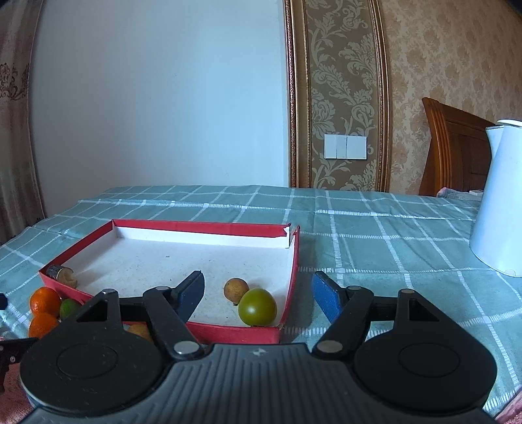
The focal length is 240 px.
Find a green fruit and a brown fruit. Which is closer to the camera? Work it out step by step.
Green fruit: pixel (256, 308), depth ≈ 19.6 cm
Brown fruit: pixel (236, 287), depth ≈ 23.1 cm
Compare the depths: 19.6 < 23.1
Closer to the camera: green fruit
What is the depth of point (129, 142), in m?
0.848
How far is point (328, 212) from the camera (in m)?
0.474
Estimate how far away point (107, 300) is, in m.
0.075
